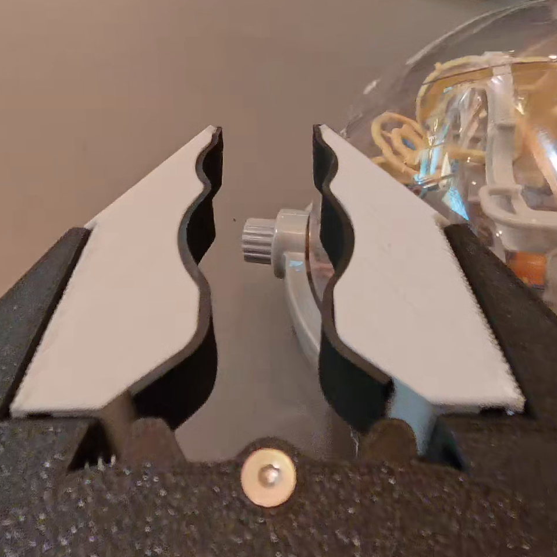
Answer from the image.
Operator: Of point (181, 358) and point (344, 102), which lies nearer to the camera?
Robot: Point (181, 358)
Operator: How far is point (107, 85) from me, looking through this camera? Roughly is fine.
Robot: About 11 inches
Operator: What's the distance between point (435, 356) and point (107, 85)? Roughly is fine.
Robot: About 11 inches
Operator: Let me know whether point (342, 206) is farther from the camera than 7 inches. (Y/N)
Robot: N
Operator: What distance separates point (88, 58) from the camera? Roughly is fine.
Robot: About 11 inches
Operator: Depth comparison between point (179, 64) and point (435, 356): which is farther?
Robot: Point (179, 64)
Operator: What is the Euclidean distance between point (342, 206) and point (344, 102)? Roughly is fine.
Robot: About 11 inches
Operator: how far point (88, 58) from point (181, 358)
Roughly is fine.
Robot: About 12 inches
